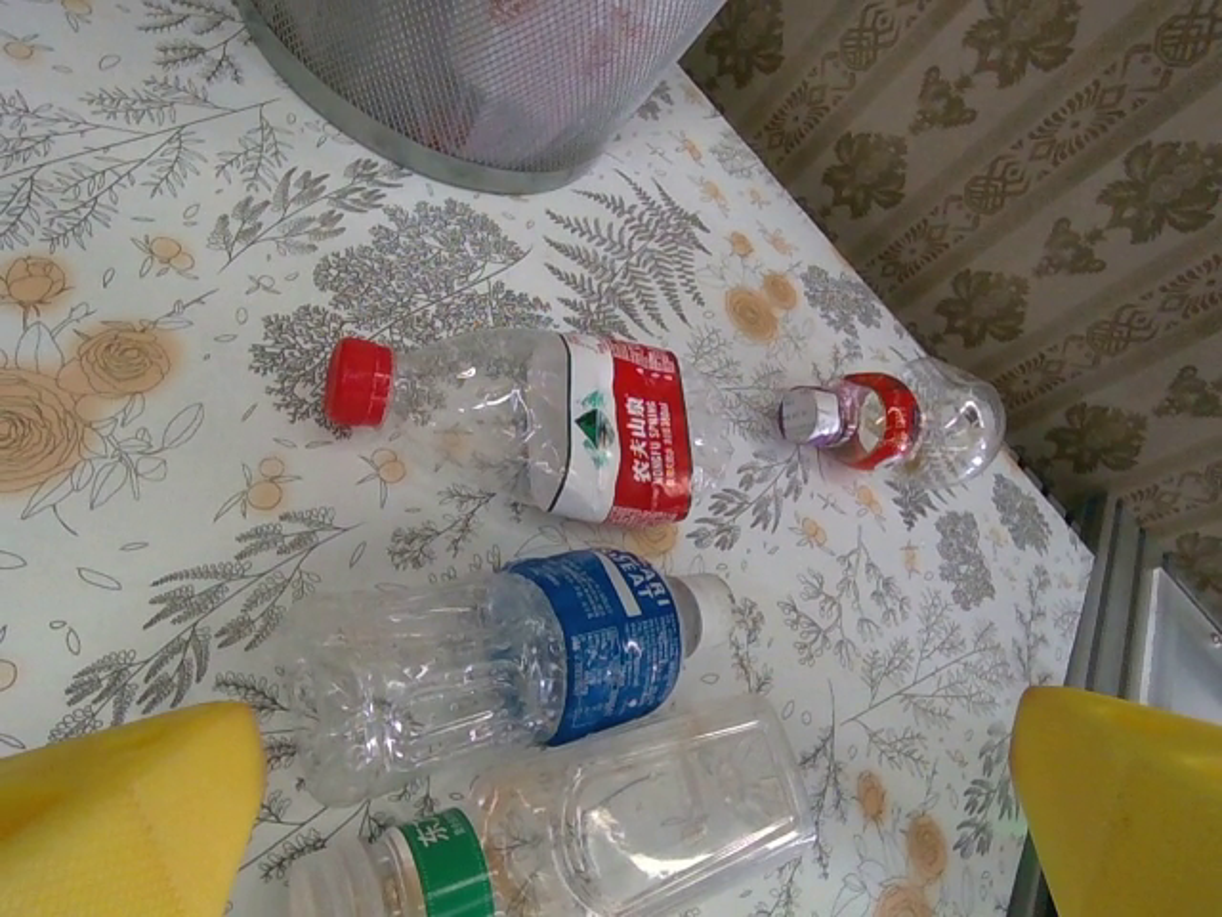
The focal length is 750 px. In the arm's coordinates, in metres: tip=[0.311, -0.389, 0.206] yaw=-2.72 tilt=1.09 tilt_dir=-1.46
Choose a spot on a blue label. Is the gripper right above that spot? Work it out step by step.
Blue label: pixel (613, 602)
Spot straight below the gripper: (353, 833)
Gap right in the picture ≈ 0.065 m
Gap up in the picture ≈ 0.069 m
Picture right, in the arm's axes = (cos(yaw), sin(yaw)) = (cos(-2.72), sin(-2.72)) = (-0.912, -0.409)
Picture up, in the arm's axes = (-sin(yaw), cos(yaw)) = (0.409, -0.912)
Move = gap right × picture right + gap up × picture up = 0.065 × (-0.912, -0.409) + 0.069 × (0.409, -0.912) = (-0.031, -0.090) m
New position = tip + move = (0.311, -0.389) + (-0.031, -0.090) = (0.280, -0.479) m
Distance to move = √((-0.031)² + (-0.090)²) = 0.095 m
Lined up (within 0.02 m)? 0.095 ≥ 0.02, so no
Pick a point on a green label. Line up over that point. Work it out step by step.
Green label: pixel (451, 868)
Spot straight below the gripper: (353, 833)
Gap right in the picture ≈ 0.025 m
Gap up in the picture ≈ -0.009 m
Picture right, in the arm's axes = (cos(yaw), sin(yaw)) = (cos(-2.72), sin(-2.72)) = (-0.912, -0.409)
Picture up, in the arm's axes = (-sin(yaw), cos(yaw)) = (0.409, -0.912)
Move = gap right × picture right + gap up × picture up = 0.025 × (-0.912, -0.409) + (-0.009) × (0.409, -0.912) = (-0.026, -0.002) m
New position = tip + move = (0.311, -0.389) + (-0.026, -0.002) = (0.285, -0.391) m
Distance to move = √((-0.026)² + (-0.002)²) = 0.026 m
Lined up already (within 0.02 m)? 0.026 ≥ 0.02, so no
